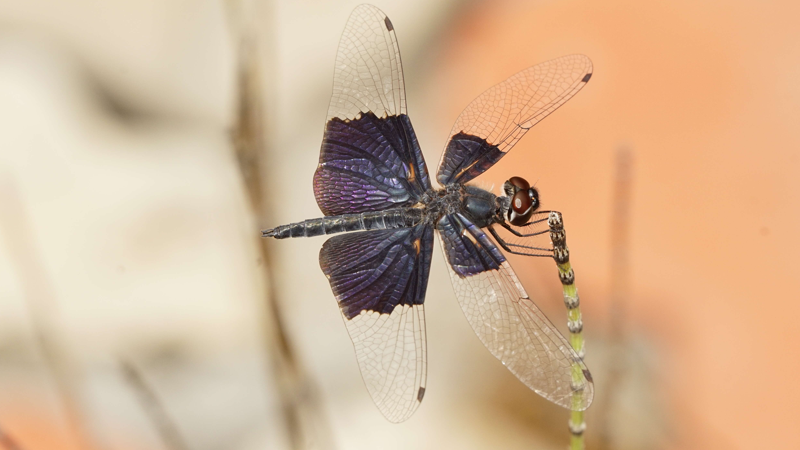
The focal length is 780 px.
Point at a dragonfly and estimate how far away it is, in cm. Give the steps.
Location: (416, 211)
Edges: (375, 7), (538, 394)
Size in pixels = √((538 - 375)² + (394 - 7)²) = 420 px
Physical size ≈ 4.5 cm
Distance from the camera = focal length · physical size / size in pixels = 780 · 4.5 / 420 = 8.4 cm
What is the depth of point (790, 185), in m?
0.10
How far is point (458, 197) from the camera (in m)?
0.08
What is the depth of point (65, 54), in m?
0.12
